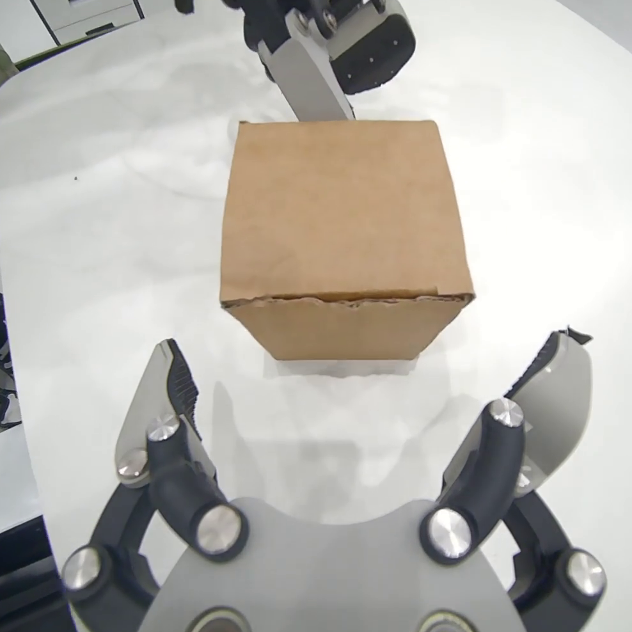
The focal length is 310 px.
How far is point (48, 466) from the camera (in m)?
0.16
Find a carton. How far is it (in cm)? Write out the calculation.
Pixel: (341, 220)
Edges: (221, 240), (463, 239)
Size in pixels = √((463 − 221)² + (240 − 239)²) = 242 px
True size ≈ 8.0 cm
Distance from the camera = focal length × true size / size in pixels = 310 × 8.0 / 242 = 10.2 cm
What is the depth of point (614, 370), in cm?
16.8
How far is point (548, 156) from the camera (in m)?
0.22
